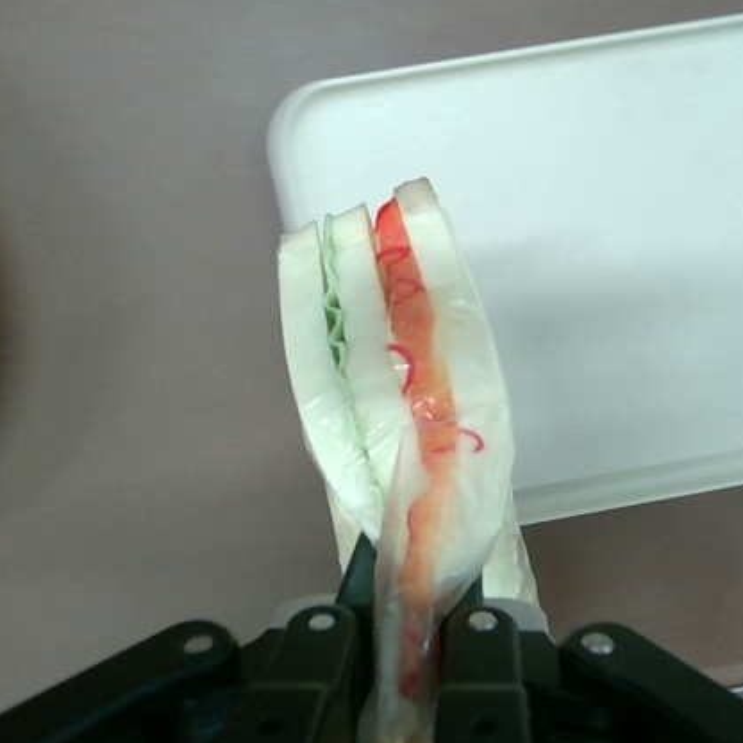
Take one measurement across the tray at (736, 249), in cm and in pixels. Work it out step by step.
True span ≈ 27.0 cm
Opposite edges: (615, 34), (688, 494)
Apparent span = √((688 − 615)² + (494 − 34)²) = 466 px
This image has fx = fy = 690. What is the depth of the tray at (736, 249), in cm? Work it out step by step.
Depth = focal length × true span / apparent span = 690 × 27.0 / 466 = 40.0 cm
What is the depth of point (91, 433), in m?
0.40
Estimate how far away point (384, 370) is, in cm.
15.6
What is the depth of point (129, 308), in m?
0.38
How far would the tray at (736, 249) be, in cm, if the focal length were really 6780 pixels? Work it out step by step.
Depth = focal length × true span / apparent span = 6780 × 27.0 / 466 = 392.8 cm
